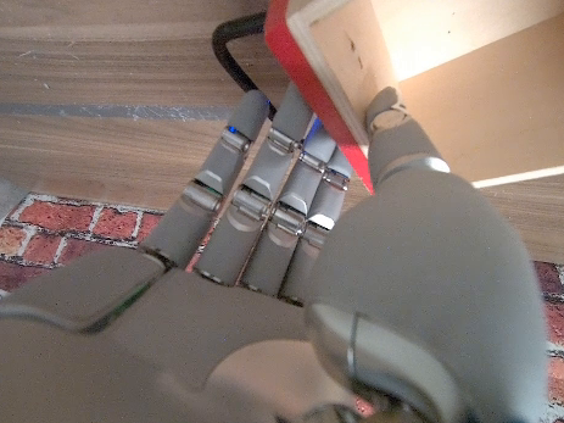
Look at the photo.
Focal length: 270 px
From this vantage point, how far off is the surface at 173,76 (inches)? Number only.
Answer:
10.1
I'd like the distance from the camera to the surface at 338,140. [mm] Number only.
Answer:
118
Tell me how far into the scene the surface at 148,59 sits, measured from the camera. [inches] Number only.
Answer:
9.7
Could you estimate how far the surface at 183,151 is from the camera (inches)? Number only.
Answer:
14.1
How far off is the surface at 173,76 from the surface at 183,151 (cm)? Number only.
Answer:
11.4
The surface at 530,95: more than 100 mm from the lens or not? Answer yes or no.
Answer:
yes
